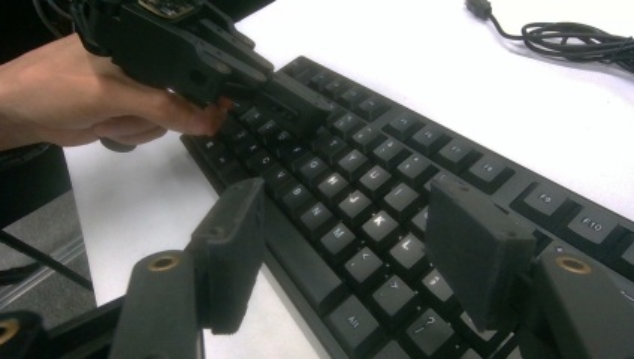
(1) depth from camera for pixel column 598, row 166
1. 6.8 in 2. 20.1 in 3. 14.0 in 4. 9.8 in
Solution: 1
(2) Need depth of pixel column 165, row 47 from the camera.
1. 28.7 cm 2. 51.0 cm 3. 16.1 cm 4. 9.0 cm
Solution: 3
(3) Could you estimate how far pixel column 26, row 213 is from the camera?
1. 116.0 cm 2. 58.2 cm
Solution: 1
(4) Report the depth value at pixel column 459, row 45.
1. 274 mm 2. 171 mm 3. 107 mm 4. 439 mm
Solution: 1
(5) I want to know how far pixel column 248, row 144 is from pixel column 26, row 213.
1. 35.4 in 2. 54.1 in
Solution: 2
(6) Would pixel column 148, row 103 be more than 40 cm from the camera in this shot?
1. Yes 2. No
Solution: 2
